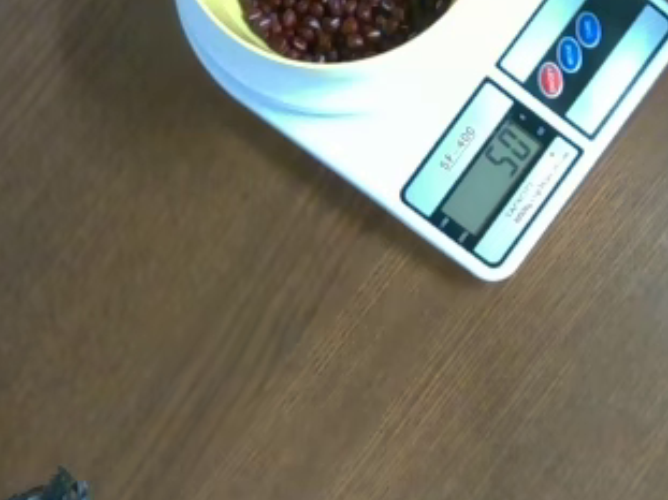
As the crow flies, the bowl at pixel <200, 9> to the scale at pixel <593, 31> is 17.0 cm.
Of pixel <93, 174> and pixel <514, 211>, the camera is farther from pixel <93, 174>.
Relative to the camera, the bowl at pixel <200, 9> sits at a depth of 26.8 cm.
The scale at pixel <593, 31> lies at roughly 30.6 cm from the camera.
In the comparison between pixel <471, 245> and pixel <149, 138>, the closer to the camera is pixel <471, 245>.
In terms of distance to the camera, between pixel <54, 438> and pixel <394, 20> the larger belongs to pixel <54, 438>.
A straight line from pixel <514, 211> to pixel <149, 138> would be 18.0 cm long.
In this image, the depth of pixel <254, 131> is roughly 34.8 cm.
